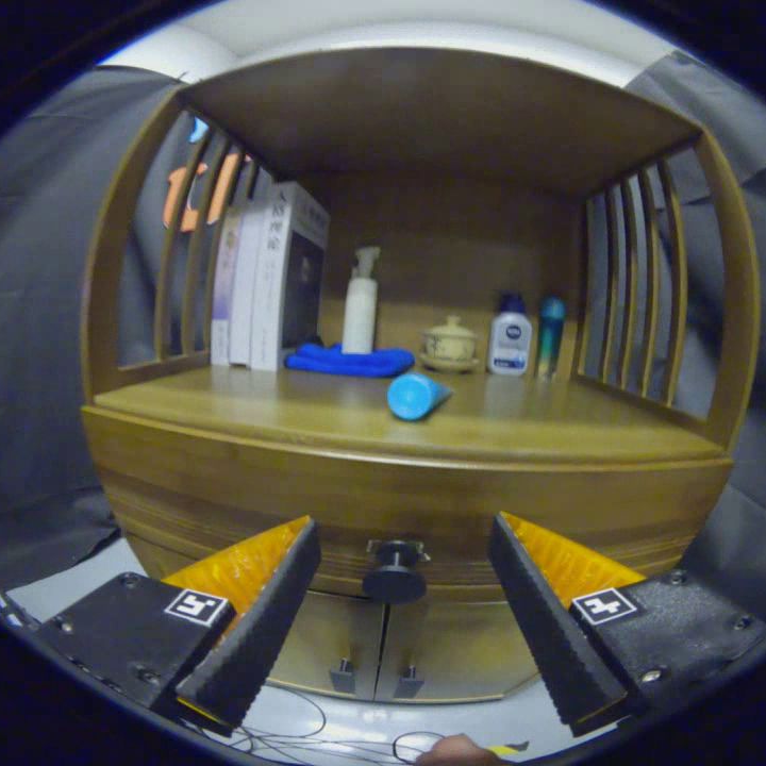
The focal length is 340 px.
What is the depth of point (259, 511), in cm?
18.7
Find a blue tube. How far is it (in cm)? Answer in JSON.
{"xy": [417, 395], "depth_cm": 22.0}
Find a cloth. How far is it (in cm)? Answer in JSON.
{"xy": [348, 361], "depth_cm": 38.3}
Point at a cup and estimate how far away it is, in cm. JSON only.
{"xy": [451, 343], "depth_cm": 43.9}
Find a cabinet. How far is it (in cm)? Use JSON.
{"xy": [165, 479], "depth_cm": 18.5}
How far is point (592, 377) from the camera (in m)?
0.448
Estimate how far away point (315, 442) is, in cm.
18.4
